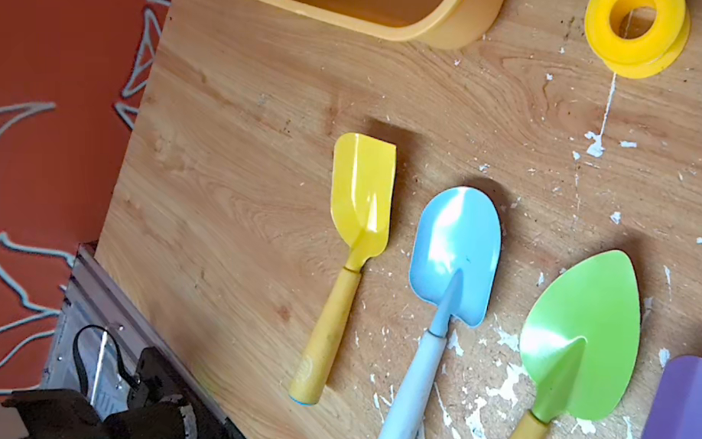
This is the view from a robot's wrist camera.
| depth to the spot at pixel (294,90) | 514 mm |
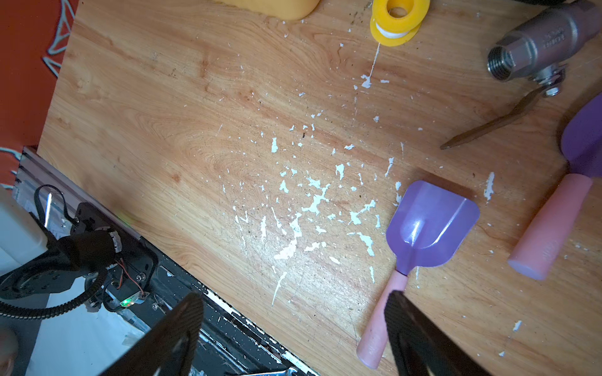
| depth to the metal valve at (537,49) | 187 mm |
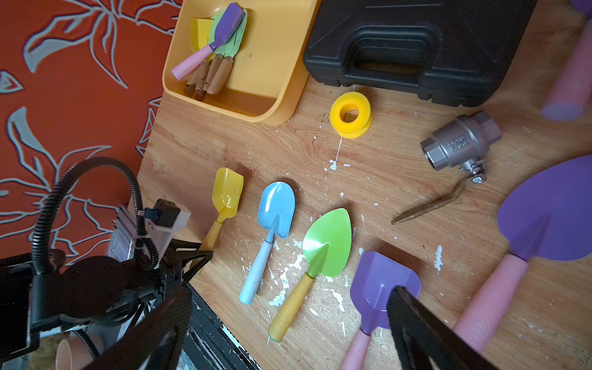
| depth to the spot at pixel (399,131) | 290 mm |
